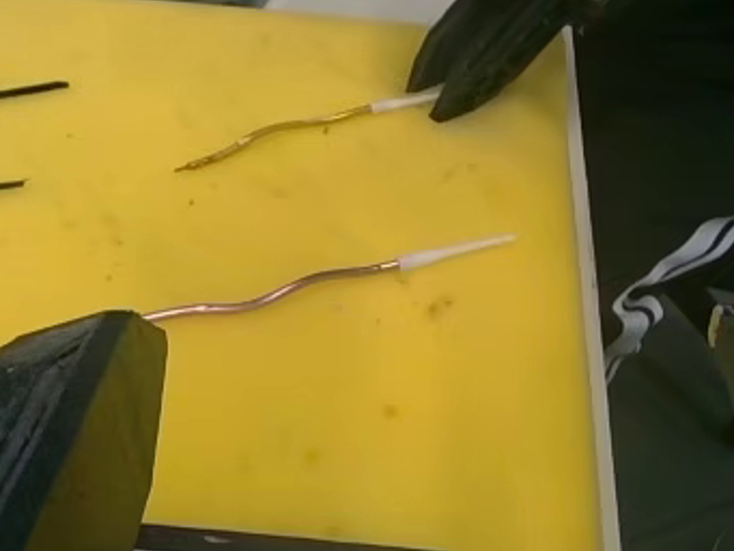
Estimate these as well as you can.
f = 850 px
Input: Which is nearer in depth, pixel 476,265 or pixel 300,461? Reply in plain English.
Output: In the depth comparison of pixel 476,265 and pixel 300,461, the closer one is pixel 300,461.
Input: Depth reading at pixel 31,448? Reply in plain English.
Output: Pixel 31,448 is at a depth of 2.6 inches.
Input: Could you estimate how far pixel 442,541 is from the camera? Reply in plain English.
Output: The camera sees pixel 442,541 at a depth of 8.9 inches.
